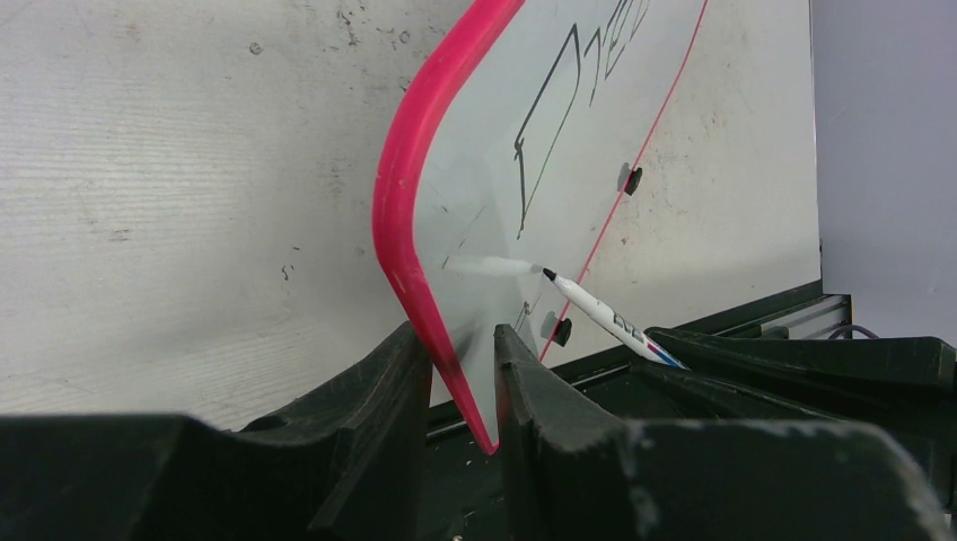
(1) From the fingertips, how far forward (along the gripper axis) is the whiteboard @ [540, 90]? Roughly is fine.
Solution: About 3 cm.
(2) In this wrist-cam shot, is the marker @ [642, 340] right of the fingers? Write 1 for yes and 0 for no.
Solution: 1
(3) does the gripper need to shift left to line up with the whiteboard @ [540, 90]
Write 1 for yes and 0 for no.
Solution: 0
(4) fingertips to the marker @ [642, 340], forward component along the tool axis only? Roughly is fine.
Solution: Around 5 cm to go.
